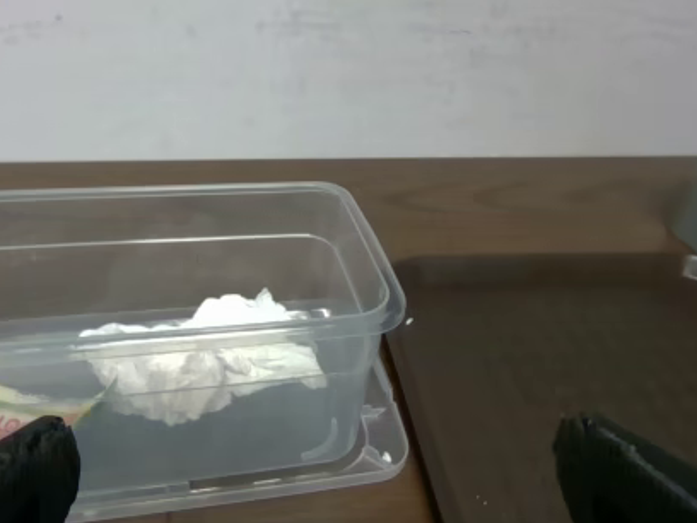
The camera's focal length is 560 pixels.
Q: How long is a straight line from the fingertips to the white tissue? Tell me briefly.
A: About 6 inches.
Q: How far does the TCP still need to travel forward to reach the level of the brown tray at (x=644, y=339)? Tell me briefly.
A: Around 9 inches forward.
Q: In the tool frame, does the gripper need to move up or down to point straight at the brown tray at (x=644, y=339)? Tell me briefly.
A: Go down.
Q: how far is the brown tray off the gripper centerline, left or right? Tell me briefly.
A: Maybe 9 inches right.
